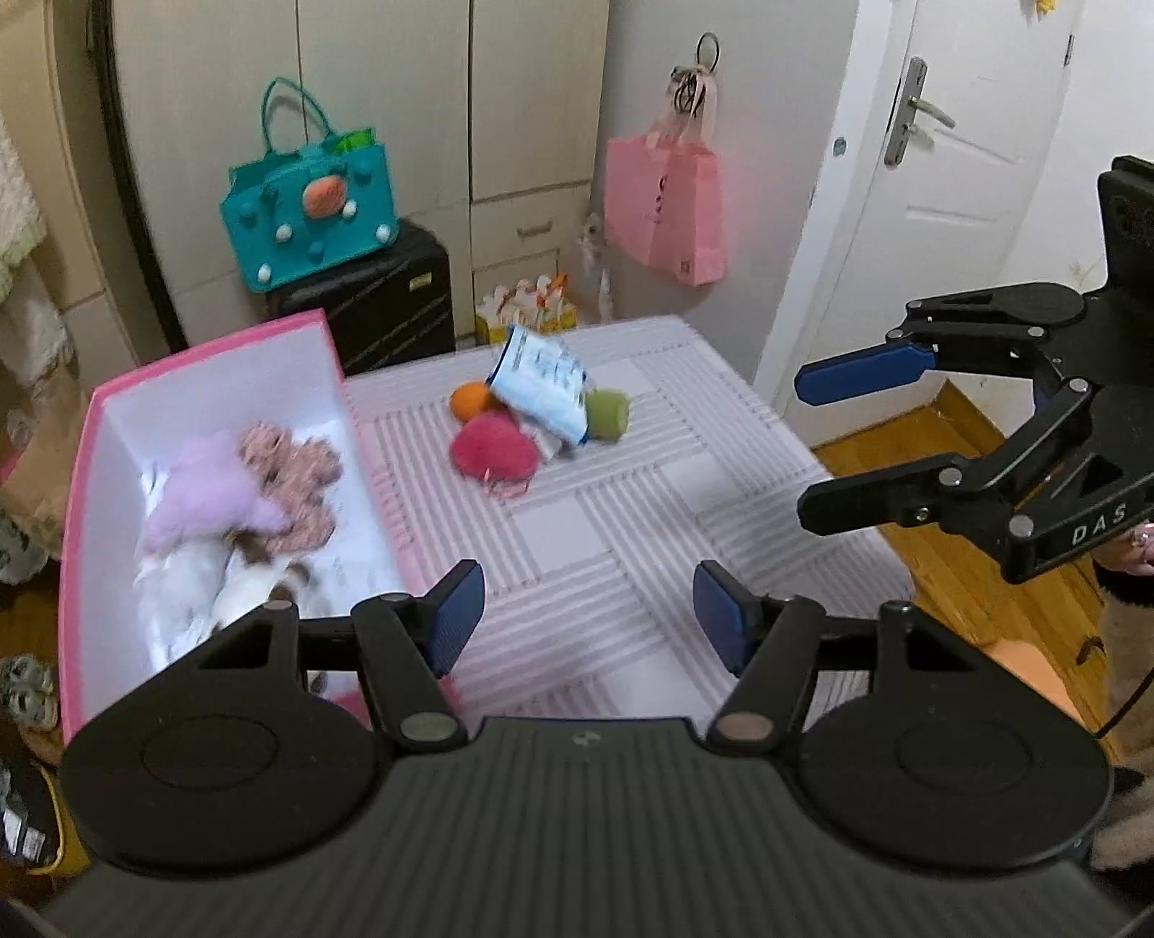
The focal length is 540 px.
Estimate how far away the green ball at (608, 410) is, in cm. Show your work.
Actual size ≈ 4.3 cm
Opposite edges: (608, 389), (608, 442)
Apparent size = 442 - 389 = 53 px
Distance = focal length * actual size / apparent size = 540 * 4.3 / 53 = 43.8 cm
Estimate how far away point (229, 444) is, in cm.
33.8
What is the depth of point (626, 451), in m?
0.441
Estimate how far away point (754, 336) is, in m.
1.005
